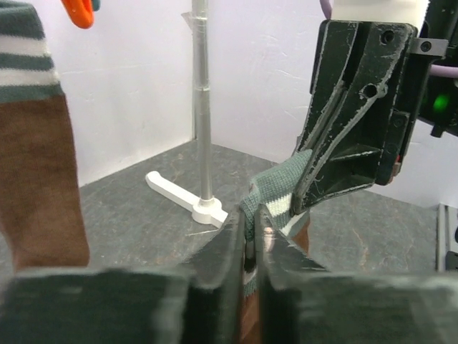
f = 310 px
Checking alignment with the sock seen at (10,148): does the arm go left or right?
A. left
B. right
A. left
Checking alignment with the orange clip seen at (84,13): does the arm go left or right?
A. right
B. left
B. left
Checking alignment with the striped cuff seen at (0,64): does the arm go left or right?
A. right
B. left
B. left
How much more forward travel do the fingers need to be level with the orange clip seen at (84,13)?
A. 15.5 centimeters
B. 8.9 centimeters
A. 15.5 centimeters
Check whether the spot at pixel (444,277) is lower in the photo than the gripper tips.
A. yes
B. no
A. yes
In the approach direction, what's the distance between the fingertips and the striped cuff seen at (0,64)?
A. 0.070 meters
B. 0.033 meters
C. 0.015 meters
A. 0.070 meters
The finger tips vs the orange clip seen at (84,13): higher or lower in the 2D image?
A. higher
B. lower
B. lower
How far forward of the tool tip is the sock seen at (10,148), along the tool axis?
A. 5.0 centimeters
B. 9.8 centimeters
A. 5.0 centimeters
